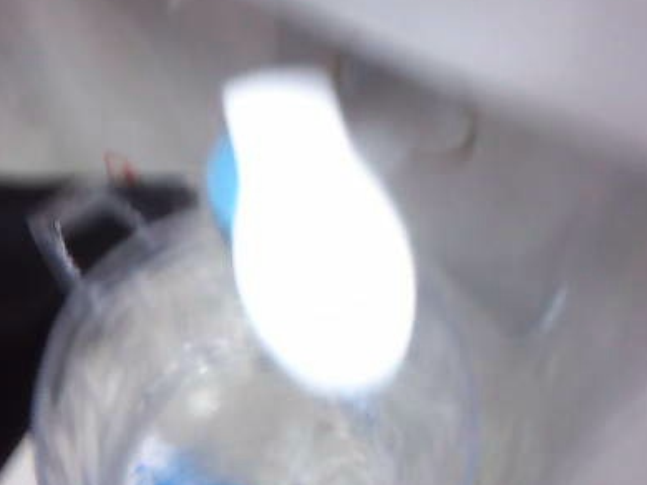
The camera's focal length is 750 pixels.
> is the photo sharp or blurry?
pretty blurry
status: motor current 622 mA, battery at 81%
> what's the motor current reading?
622 mA
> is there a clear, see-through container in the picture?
yes, there is
> Find the depth of the point at (x=392, y=77). [meters] Round it. Digits only.
0.15
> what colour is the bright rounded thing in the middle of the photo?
it's white.
> Could you estimate how far the point at (x=140, y=85) is from the camera? [meters] Round it. Digits only.
0.22
> Quick one: depth of the spot at (x=317, y=251)? [meters] Round it. Digits only.
0.09
> Give me the range from the camera to the point at (x=311, y=39). [meters] Round it. Digits only.
0.16
